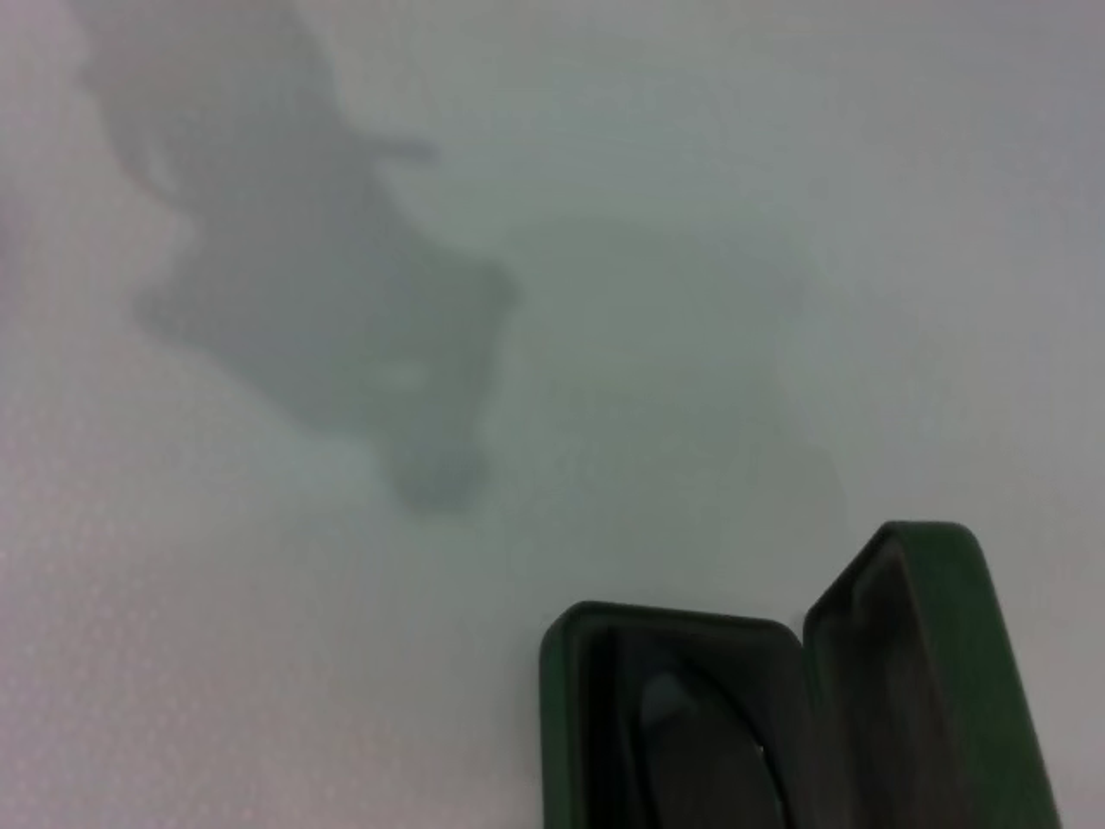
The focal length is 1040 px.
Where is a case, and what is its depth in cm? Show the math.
Location: (589, 689)
Opposite edges: (539, 675), (1017, 675)
Span in pixels = 1017 − 539 = 478 px
Actual span ≈ 8.3 cm
Depth = focal length × actual span / span in pixels = 1040 × 8.3 / 478 = 18.1 cm
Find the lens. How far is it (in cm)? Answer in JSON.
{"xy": [686, 746], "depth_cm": 20.1}
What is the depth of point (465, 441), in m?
0.218
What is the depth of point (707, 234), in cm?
28.3
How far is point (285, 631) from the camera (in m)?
0.185
